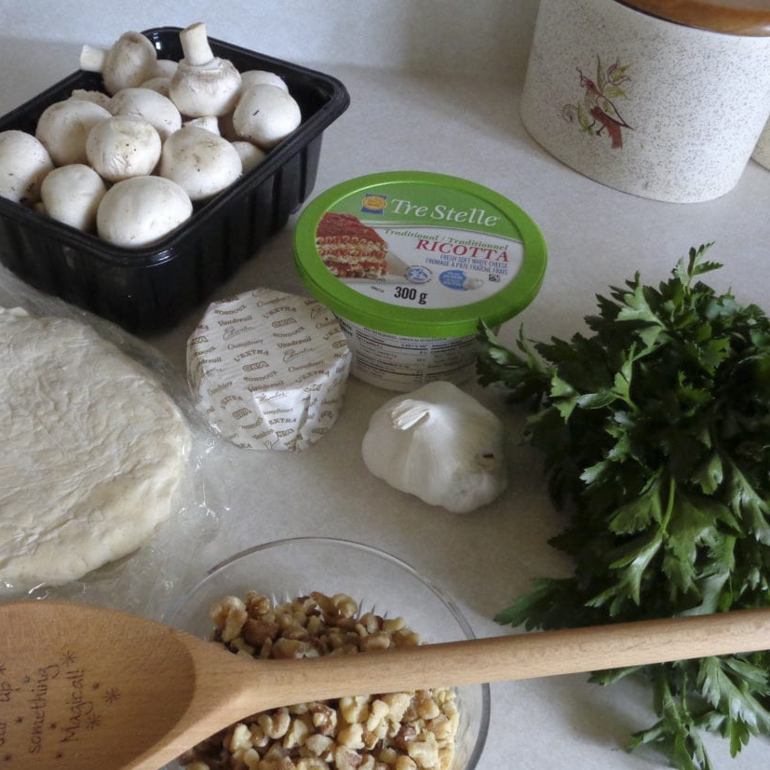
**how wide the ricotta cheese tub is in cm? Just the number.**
11.4

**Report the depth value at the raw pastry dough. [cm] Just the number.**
54.6

